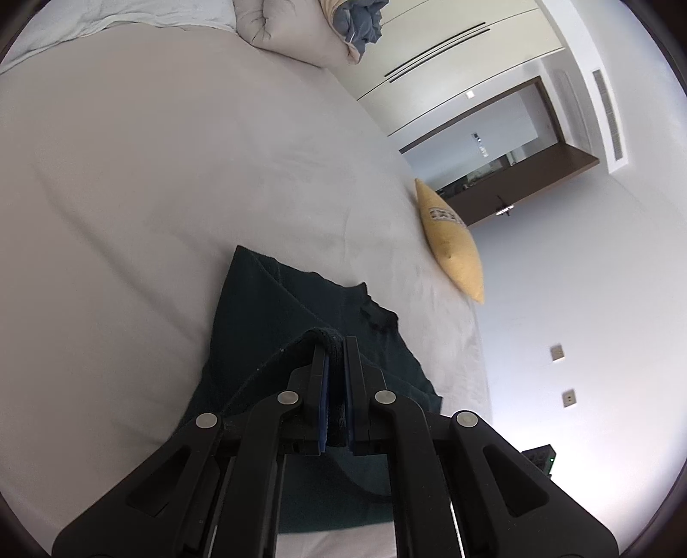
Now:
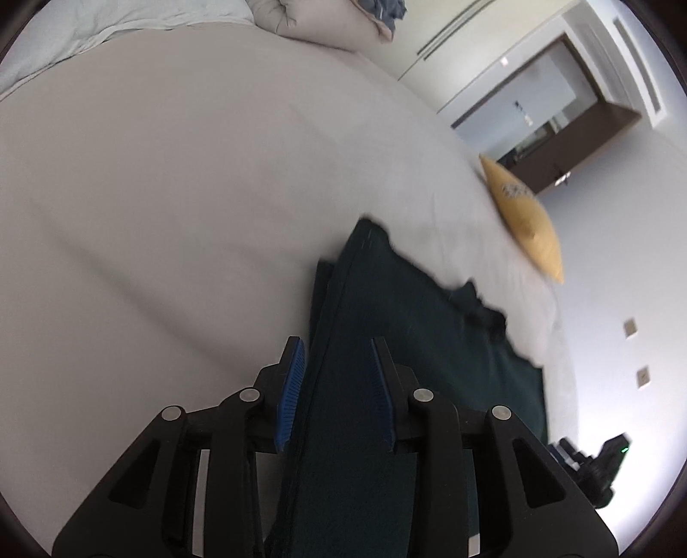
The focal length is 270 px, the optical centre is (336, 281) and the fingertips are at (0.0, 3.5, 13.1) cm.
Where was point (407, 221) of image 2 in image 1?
[313, 229]
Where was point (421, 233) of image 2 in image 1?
[325, 241]
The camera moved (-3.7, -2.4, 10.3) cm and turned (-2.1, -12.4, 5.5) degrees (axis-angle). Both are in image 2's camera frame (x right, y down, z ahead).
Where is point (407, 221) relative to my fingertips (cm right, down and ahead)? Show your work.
Same point in image 1: (313, 229)
Lens distortion: small
With the camera's turn undone = (313, 229) rotated by (2.1, 12.4, -5.5) degrees = (366, 218)
Disparity in x = 366 - 407 = -41 px
Pixels from centre = 366 - 336 = 30 px
Depth = (focal length * move right - pixels from centre * move ahead) / disparity = (270 * (-3.7) - 30 * 10.3) / (-41) = (-999 - 309) / (-41) = -1308 / (-41) = 31.9 cm
Right of the camera ~ 8.7 cm
Down from the camera ~ -7.5 cm
From the fingertips = (right, down, depth) - fingertips = (8.7, -7.5, 31.9) - (0.0, 3.5, 13.1) = (8.7, -11.0, 18.8) cm
If I closed now, would that point be between the fingertips? no
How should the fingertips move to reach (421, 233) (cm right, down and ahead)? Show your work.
Same point in image 1: (325, 241)
Lens distortion: too large to triangulate
Depth by eye ~ 32.9 cm
Right of the camera ~ 10.9 cm
Down from the camera ~ -6.1 cm
From the fingertips = (right, down, depth) - fingertips = (10.9, -6.1, 32.9) - (0.0, 3.5, 13.1) = (10.9, -9.6, 19.8) cm
If I closed now, would that point be between the fingertips? no
